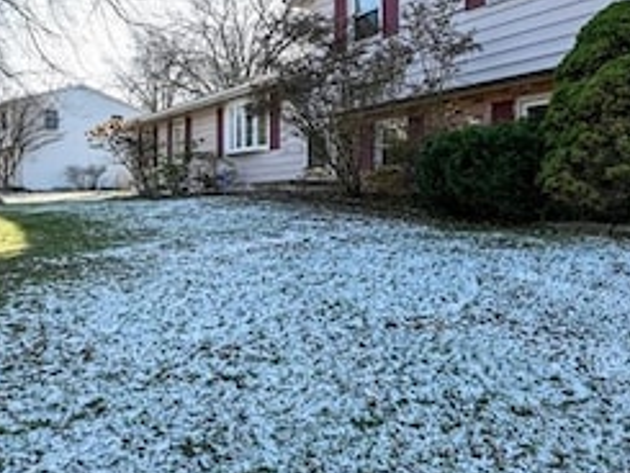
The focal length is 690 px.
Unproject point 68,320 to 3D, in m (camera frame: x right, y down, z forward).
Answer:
(-1.71, 0.57, 4.73)

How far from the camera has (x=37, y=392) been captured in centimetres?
365

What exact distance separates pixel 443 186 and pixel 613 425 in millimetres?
5175

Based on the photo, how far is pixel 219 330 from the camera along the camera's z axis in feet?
14.8

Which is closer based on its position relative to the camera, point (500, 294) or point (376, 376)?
point (376, 376)

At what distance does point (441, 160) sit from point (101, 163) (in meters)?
26.0

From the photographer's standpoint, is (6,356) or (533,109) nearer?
(6,356)

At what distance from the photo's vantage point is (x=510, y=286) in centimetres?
536

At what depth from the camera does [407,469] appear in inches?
122

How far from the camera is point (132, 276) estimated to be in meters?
5.86

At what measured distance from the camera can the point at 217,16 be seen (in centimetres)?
3255

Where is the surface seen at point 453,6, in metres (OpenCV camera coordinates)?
(2.11, -3.55, 10.53)

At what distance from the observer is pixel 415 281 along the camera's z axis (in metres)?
5.49

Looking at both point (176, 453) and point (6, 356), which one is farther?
point (6, 356)

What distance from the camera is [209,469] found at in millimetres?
3029

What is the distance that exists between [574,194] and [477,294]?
2.60 meters

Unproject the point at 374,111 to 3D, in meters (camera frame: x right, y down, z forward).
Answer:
(0.84, -1.83, 9.98)

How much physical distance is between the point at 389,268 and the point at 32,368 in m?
3.01

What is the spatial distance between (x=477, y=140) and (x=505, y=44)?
97.9 inches

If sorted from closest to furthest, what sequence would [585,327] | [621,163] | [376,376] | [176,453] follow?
1. [176,453]
2. [376,376]
3. [585,327]
4. [621,163]

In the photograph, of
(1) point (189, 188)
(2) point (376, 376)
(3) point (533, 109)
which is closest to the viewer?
(2) point (376, 376)

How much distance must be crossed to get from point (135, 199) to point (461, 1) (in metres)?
7.54

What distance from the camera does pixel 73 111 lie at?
3249 cm
